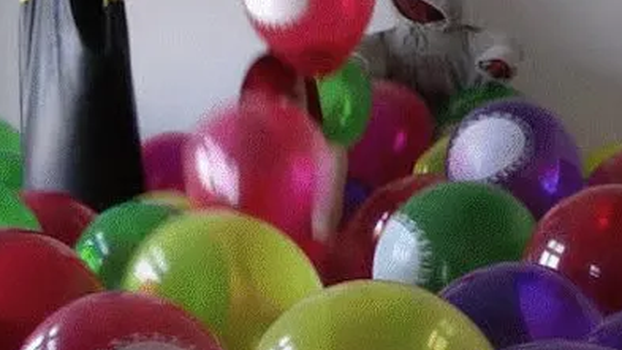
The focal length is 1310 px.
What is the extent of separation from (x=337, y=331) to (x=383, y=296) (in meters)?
0.07

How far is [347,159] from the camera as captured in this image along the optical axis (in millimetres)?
2649

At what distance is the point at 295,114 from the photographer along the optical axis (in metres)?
2.17

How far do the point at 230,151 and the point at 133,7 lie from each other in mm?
1481

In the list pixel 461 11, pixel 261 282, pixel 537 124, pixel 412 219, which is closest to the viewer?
pixel 261 282

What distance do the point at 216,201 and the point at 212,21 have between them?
141 centimetres

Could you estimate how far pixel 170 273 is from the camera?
1579mm

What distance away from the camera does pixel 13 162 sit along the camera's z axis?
8.79ft

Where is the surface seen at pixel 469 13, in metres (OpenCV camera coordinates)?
(0.40, -0.41, 3.29)

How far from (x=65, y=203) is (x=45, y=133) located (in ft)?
1.02

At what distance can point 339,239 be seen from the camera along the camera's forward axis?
7.35ft

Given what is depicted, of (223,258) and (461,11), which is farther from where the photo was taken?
(461,11)

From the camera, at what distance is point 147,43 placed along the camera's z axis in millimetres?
3454

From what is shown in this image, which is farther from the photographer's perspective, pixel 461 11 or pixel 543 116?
pixel 461 11

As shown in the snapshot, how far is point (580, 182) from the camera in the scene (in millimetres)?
2460

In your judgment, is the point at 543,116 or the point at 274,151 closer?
the point at 274,151

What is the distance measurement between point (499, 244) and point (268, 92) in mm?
573

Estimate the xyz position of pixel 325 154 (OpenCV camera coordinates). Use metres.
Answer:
(0.02, -0.03, 2.19)

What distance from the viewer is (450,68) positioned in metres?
3.23

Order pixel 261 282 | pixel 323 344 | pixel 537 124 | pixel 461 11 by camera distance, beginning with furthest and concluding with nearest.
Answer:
pixel 461 11 → pixel 537 124 → pixel 261 282 → pixel 323 344

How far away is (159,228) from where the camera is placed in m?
1.72

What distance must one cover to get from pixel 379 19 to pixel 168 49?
557mm

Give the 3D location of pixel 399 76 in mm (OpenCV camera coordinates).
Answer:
(219, -242, 3236)
